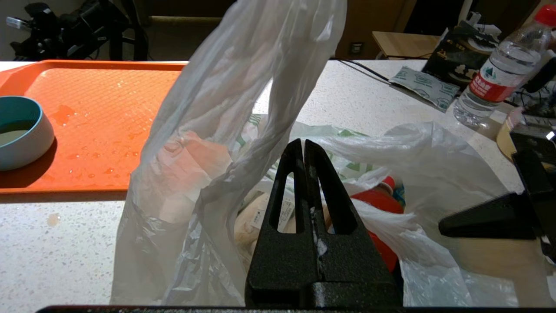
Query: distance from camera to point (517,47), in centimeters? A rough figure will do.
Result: Approximately 45 cm.
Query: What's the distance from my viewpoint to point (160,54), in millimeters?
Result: I'd say 2130 mm.
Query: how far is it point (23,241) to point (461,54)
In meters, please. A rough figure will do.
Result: Approximately 0.82 m.
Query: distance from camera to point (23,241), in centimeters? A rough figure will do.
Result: About 33 cm.
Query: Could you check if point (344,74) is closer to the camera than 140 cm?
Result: yes
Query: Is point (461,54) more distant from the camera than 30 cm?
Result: yes
